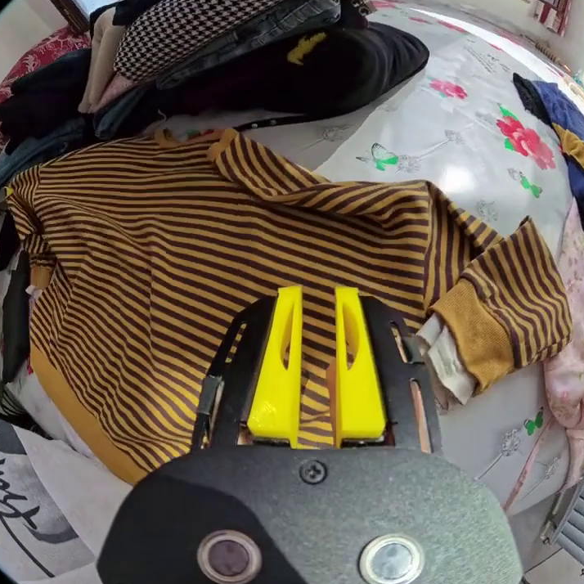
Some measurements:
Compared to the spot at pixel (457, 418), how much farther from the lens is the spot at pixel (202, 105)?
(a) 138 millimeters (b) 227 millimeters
(a) 138 millimeters
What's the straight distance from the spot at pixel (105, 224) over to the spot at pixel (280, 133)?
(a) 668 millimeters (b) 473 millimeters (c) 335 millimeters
(c) 335 millimeters
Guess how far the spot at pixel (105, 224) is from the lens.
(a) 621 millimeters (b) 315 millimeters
(b) 315 millimeters
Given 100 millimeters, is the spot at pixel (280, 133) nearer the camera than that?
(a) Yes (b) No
(b) No
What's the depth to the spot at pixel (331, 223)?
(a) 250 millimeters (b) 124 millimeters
(a) 250 millimeters
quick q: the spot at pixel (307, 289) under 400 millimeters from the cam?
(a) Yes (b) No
(a) Yes
